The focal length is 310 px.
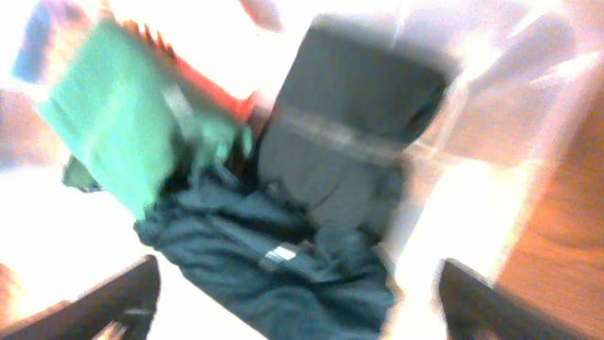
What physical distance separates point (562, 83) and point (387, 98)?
175 millimetres

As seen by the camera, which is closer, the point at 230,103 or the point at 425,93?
the point at 425,93

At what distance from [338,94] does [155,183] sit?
15.8 cm

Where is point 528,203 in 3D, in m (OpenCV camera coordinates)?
(0.209, 0.032, 0.277)

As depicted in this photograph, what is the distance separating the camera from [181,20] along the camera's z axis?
0.779 ft

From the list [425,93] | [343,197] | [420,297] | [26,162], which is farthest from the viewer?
[26,162]

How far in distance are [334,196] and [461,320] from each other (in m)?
0.165

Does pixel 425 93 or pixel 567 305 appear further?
pixel 567 305

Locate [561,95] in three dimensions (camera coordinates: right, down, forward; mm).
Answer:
(234, -65, 271)

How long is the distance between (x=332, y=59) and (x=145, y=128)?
0.515ft

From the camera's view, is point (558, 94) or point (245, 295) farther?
point (558, 94)

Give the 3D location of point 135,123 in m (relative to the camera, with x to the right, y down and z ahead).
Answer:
(-0.127, -0.035, 0.236)

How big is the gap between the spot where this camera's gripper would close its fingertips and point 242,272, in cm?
14.2

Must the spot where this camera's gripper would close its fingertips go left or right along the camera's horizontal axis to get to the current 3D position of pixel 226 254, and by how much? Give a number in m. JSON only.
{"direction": "left", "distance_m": 0.054}

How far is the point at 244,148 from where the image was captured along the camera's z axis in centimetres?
25.5

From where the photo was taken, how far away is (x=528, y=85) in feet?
0.896

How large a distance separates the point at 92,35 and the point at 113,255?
0.223 meters

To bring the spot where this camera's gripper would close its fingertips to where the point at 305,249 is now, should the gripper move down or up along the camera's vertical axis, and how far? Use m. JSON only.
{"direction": "down", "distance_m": 0.025}

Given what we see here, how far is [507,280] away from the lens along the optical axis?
28.1cm

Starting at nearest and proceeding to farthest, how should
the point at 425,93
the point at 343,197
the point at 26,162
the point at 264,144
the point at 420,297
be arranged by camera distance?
the point at 425,93 < the point at 343,197 < the point at 264,144 < the point at 420,297 < the point at 26,162

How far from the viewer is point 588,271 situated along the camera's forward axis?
0.272m

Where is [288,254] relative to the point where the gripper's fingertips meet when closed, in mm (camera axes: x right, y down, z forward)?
(-8, 28, 128)

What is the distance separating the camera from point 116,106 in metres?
0.240

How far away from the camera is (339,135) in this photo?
0.239 meters

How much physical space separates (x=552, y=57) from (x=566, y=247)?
6.63 inches

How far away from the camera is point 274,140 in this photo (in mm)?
264

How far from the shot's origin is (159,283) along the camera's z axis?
0.089 m
